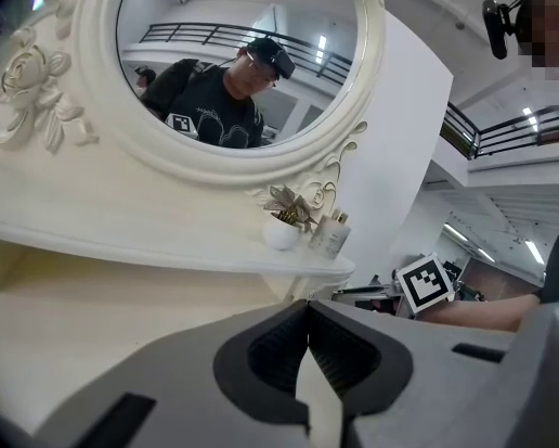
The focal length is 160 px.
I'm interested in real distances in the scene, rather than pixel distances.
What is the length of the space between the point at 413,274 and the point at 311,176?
0.253 meters

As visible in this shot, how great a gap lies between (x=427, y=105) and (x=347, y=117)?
2.224 feet

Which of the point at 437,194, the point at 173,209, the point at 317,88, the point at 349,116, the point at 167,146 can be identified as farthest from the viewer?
the point at 437,194

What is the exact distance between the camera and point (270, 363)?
63 mm

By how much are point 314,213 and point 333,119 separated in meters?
0.201

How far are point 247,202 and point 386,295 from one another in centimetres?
26.6

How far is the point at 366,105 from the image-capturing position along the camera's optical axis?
0.296m

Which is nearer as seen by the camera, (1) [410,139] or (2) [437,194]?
(1) [410,139]

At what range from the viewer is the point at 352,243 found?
2.022 feet

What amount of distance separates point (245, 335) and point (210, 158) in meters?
0.205

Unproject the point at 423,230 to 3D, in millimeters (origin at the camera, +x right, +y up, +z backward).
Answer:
(3307, -163, -2933)

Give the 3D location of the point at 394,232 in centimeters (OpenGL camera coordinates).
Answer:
(50.6, -4.0, -61.2)

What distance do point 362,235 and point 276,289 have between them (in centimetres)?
47.8

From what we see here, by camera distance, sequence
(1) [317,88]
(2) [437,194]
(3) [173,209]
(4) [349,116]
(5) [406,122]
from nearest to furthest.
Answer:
(3) [173,209], (4) [349,116], (5) [406,122], (1) [317,88], (2) [437,194]

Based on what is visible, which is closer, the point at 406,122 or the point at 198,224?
the point at 198,224

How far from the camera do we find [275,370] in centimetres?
6.6

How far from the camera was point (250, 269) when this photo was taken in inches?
7.02

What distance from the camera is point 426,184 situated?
2762mm

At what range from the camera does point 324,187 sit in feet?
1.172

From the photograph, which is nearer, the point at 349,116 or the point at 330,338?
the point at 330,338

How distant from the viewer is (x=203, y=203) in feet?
0.746

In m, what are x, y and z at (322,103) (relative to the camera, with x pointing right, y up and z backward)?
(0.640, 1.963, -2.226)

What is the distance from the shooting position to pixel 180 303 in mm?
185
